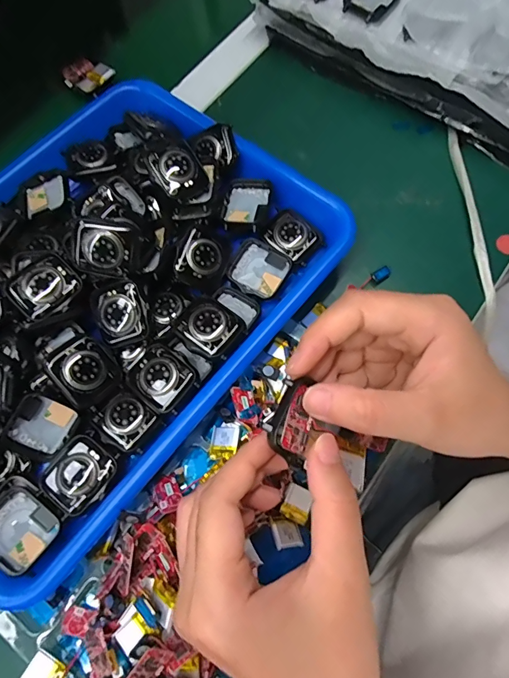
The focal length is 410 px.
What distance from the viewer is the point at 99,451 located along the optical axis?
0.252m

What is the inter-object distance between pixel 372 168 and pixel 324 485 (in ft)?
0.983

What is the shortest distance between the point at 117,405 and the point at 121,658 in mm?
135

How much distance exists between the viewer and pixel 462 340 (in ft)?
0.601

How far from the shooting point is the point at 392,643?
0.288m

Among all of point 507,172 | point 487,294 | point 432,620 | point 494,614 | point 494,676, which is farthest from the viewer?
point 507,172

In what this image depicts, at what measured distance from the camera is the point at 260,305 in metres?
0.291

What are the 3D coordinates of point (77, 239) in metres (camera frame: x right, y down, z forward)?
(-0.113, -0.064, 0.265)

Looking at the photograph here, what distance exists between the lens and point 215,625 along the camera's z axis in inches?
5.67

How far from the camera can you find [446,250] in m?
0.329

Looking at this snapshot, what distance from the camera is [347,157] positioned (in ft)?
1.224

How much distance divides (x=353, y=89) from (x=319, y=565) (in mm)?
385

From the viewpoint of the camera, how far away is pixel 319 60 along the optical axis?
376 mm

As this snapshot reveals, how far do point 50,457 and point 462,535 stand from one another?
0.939ft

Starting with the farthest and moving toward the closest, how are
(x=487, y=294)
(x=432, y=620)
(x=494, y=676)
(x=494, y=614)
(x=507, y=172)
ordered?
(x=507, y=172)
(x=487, y=294)
(x=432, y=620)
(x=494, y=614)
(x=494, y=676)

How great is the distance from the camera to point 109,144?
1.089ft

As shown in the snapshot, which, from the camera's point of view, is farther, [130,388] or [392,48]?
[392,48]

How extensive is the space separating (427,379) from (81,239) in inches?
8.62

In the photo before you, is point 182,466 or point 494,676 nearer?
point 494,676

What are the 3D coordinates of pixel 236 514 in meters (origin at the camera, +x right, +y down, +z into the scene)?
(-0.007, 0.069, 0.163)

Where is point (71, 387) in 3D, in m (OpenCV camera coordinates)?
(-0.112, 0.029, 0.252)

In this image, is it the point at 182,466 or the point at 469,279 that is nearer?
the point at 182,466

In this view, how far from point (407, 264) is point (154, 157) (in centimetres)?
20.9
